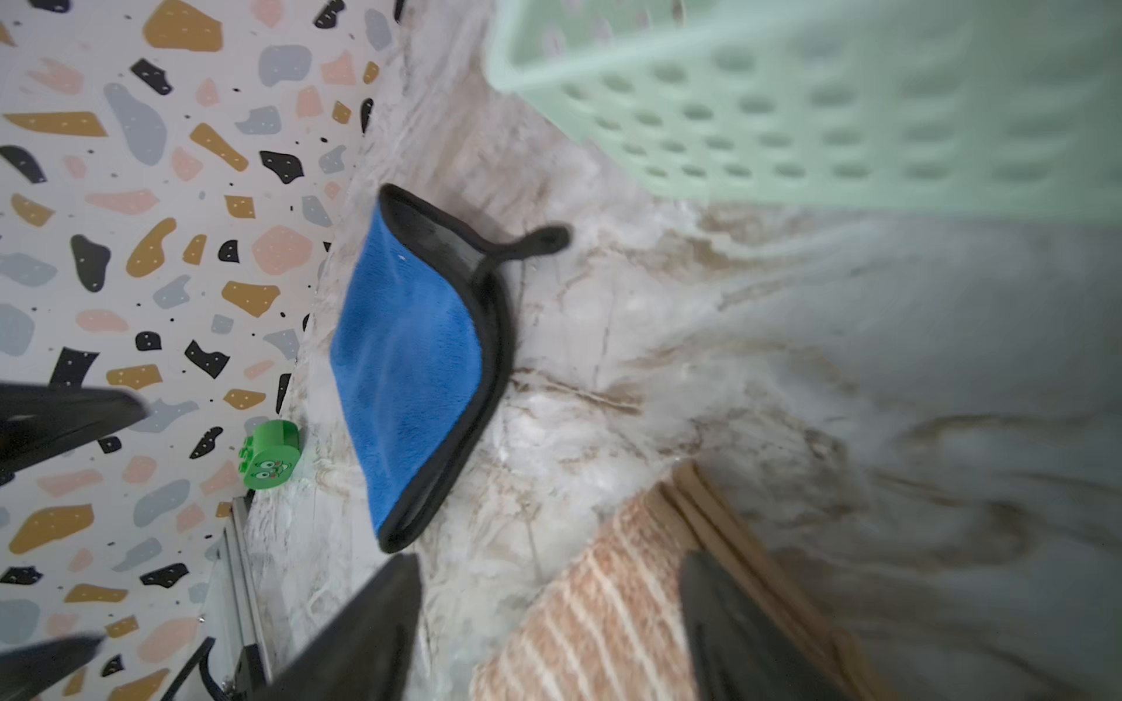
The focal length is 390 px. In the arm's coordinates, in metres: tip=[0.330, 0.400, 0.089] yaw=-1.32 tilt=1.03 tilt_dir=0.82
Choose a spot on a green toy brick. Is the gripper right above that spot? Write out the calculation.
Green toy brick: pixel (271, 454)
Where the gripper would land: (647, 554)
Gap right in the picture ≈ -0.382 m
Gap up in the picture ≈ 0.048 m
Picture right, in the arm's axes = (cos(yaw), sin(yaw)) = (cos(-1.32), sin(-1.32)) = (0.248, -0.969)
Picture up, in the arm's axes = (-sin(yaw), cos(yaw)) = (0.969, 0.248)
Move = gap right · picture right + gap up · picture up = -0.382 · (0.248, -0.969) + 0.048 · (0.969, 0.248) = (-0.048, 0.382) m
Target = tip + move = (0.330, 0.400) + (-0.048, 0.382) = (0.282, 0.782) m
Distance to move = √((-0.048)² + 0.382²) = 0.385 m
Lined up (within 0.02 m)? 0.385 ≥ 0.02, so no
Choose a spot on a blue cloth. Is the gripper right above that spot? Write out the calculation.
Blue cloth: pixel (412, 365)
Where the gripper would land: (647, 554)
Gap right in the picture ≈ -0.139 m
Gap up in the picture ≈ 0.084 m
Picture right, in the arm's axes = (cos(yaw), sin(yaw)) = (cos(-1.32), sin(-1.32)) = (0.248, -0.969)
Picture up, in the arm's axes = (-sin(yaw), cos(yaw)) = (0.969, 0.248)
Move = gap right · picture right + gap up · picture up = -0.139 · (0.248, -0.969) + 0.084 · (0.969, 0.248) = (0.047, 0.156) m
Target = tip + move = (0.330, 0.400) + (0.047, 0.156) = (0.377, 0.556) m
Distance to move = √(0.047² + 0.156²) = 0.163 m
Lined up (within 0.02 m)? 0.163 ≥ 0.02, so no
